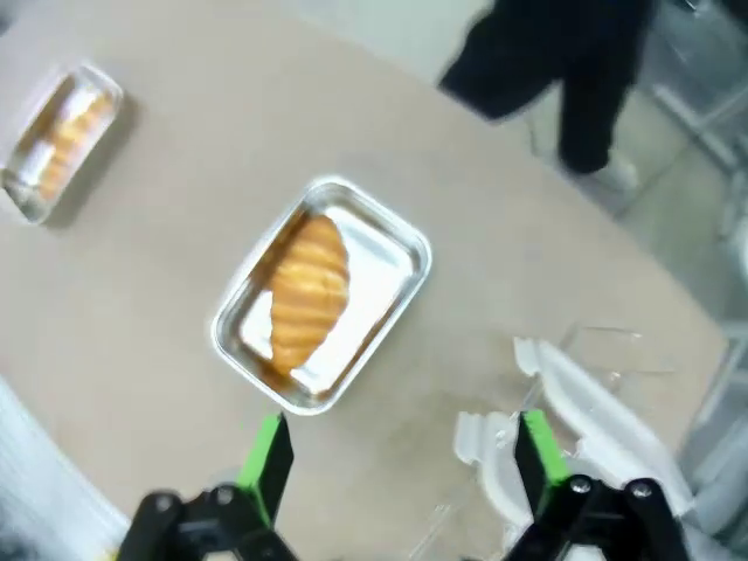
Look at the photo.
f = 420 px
(1) Give your best guess for how wide the golden croissant-shaped bread at column 310, row 279 is.
Solution: Approx. 6.5 centimeters
(2) Before I go further, how long is the golden croissant-shaped bread at column 310, row 279?
Solution: Approx. 12.2 centimeters
(3) Calculate the distance from the golden croissant-shaped bread at column 310, row 279 to the metal tray at column 388, row 251.
Solution: Approx. 8.5 centimeters
